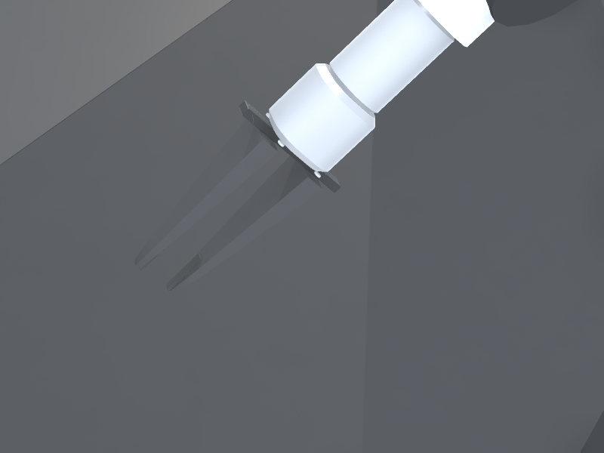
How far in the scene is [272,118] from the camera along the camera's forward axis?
94.2cm

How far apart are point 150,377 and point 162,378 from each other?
10mm

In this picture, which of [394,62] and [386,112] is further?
[386,112]

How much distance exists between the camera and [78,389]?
49.92 inches

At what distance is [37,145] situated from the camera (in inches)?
53.62

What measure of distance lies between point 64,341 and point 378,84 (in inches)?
18.74

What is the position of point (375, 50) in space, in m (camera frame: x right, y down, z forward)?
(0.045, -0.107, 0.919)

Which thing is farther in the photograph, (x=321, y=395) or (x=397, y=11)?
(x=321, y=395)

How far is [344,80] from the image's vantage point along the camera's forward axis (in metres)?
0.925

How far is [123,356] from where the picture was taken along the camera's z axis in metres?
1.279

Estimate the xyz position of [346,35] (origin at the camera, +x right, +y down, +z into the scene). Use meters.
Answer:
(0.042, -0.177, 1.403)

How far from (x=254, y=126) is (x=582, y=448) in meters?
0.451

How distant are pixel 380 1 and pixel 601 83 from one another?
0.716 ft

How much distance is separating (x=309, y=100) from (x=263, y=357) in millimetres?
398

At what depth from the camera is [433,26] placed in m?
0.912

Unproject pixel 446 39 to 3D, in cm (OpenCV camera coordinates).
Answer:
(8.8, -11.4, 92.0)

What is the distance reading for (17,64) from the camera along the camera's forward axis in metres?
2.093

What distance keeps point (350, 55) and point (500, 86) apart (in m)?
0.476

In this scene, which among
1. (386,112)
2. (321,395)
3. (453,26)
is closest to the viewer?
(453,26)

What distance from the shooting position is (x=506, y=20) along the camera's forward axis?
915mm

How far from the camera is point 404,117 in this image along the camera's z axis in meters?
1.367

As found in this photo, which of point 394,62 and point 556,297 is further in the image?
point 556,297

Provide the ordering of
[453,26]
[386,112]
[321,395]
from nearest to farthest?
[453,26], [321,395], [386,112]
